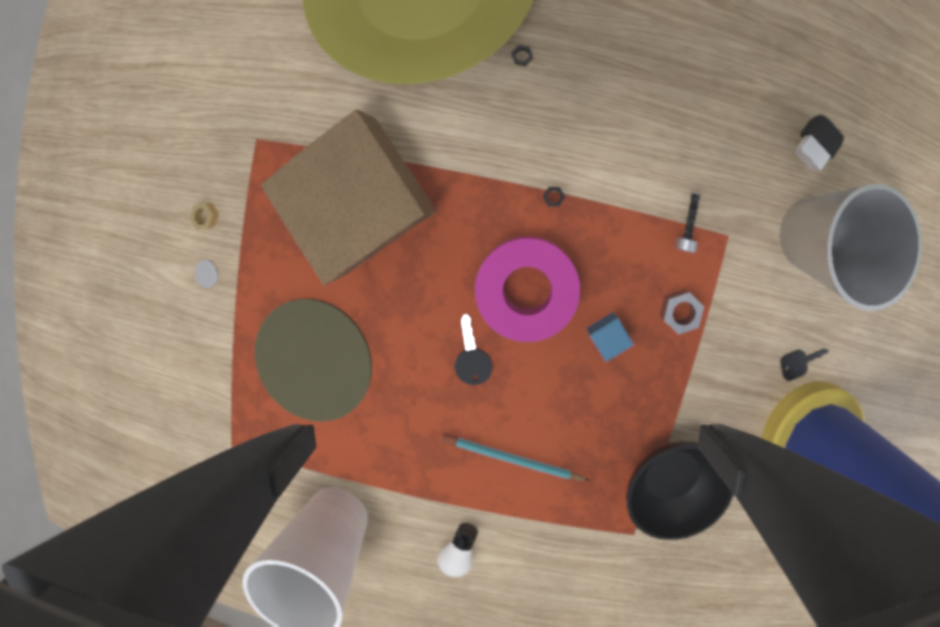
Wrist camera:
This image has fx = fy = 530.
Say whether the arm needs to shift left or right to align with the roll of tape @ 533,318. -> Right
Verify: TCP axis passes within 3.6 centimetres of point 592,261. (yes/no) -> No
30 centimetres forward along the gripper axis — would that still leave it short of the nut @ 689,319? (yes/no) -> No
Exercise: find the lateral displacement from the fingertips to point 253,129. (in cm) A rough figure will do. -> 18 centimetres to the left
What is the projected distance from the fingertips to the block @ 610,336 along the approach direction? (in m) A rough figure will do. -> 0.21 metres
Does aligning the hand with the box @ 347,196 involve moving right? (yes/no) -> No
